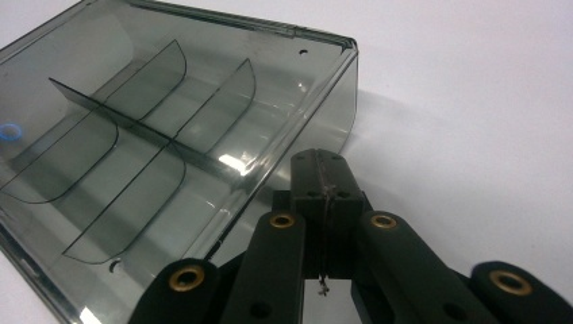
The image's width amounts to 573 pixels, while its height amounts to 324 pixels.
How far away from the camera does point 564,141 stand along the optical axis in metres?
0.127

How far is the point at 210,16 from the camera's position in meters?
0.149

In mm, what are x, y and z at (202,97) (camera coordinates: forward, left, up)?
(182, 52, 41)

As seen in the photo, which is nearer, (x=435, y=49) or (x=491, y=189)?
(x=491, y=189)

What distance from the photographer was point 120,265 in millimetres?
128

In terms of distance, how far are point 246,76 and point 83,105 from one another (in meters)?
0.114

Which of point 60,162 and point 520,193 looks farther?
point 60,162

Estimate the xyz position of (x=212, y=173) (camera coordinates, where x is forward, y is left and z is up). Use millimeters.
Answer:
(144, 35, -5)

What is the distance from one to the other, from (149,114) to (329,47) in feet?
0.399

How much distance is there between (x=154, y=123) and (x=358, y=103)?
0.121m

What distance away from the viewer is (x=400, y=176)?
13.1 cm

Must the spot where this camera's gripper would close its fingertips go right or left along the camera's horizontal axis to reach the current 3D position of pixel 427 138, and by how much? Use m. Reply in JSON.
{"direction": "right", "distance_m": 0.059}

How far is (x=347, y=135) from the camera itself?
5.77 inches

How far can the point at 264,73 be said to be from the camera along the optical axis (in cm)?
15.8

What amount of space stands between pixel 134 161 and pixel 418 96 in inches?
6.23

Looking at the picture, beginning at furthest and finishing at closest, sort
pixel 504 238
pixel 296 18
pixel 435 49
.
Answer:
pixel 296 18 > pixel 435 49 > pixel 504 238

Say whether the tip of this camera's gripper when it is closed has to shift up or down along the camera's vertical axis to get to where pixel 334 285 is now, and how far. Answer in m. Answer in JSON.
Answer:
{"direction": "down", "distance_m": 0.031}

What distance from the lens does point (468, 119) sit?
142mm

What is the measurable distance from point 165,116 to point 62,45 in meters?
0.080

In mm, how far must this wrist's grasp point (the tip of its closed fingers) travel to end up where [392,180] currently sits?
43

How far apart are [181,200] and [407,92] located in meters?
0.130

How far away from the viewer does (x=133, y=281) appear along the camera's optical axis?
122mm

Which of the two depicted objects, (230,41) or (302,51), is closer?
(302,51)

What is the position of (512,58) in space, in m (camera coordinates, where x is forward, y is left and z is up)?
(0.160, -0.125, 0.057)

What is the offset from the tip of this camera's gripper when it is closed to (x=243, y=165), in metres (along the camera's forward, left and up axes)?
(0.033, 0.030, 0.007)

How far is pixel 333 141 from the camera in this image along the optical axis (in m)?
0.127

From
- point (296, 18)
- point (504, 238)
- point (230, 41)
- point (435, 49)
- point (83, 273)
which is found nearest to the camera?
point (504, 238)
